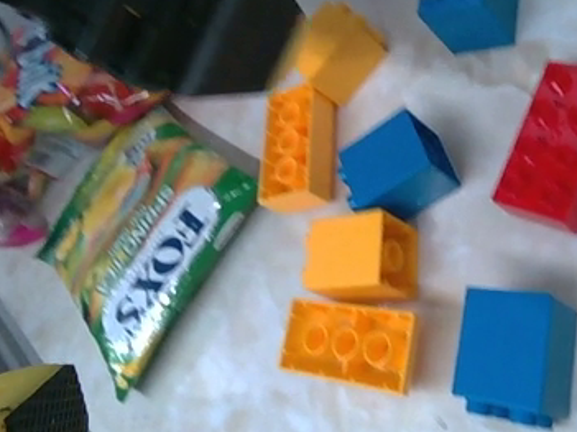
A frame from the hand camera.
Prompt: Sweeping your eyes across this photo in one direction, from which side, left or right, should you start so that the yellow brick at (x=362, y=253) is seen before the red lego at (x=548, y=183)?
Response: left

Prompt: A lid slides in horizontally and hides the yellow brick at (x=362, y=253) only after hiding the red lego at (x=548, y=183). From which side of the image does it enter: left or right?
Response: right

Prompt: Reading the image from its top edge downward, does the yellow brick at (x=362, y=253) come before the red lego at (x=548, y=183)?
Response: no

